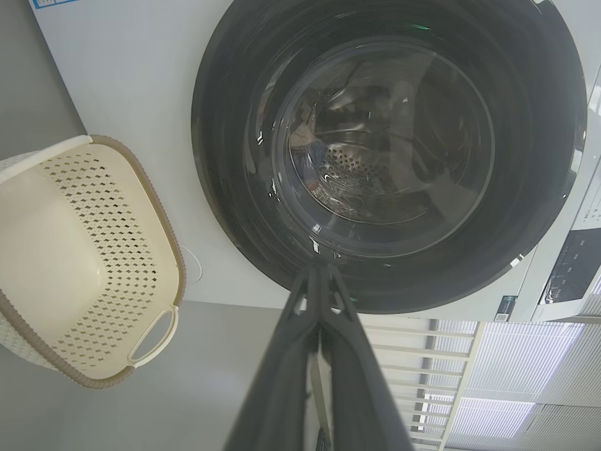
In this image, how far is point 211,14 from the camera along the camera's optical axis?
1.215ft

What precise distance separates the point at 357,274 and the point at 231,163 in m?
0.260

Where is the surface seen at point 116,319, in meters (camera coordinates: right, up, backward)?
(-0.298, -0.153, -0.509)

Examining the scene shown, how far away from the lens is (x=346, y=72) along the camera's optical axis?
392 millimetres

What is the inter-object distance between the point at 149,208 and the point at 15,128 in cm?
19.4

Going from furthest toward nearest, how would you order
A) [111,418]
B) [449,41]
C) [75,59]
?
[111,418]
[75,59]
[449,41]

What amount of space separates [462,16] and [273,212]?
0.337 metres

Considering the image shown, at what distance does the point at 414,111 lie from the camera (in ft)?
1.305

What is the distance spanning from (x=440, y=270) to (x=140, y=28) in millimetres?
517

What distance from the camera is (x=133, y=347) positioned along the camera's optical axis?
1.541 ft

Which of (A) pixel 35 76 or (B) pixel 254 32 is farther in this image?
(A) pixel 35 76

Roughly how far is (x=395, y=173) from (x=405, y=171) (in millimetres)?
17

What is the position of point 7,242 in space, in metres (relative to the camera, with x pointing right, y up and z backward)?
(-0.390, -0.023, -0.425)

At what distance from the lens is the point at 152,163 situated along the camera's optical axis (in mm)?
487

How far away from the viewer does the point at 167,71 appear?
16.28 inches

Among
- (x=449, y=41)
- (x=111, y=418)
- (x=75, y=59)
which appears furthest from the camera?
(x=111, y=418)

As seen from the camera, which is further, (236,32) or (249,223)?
(249,223)

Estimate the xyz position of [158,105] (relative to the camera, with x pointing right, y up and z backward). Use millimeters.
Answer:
(-193, 163, -439)

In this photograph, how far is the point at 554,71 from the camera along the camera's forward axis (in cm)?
29.2

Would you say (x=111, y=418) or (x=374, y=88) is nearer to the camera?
(x=374, y=88)

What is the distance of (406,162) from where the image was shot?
0.435 metres

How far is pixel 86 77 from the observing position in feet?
1.431

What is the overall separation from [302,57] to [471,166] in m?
0.257
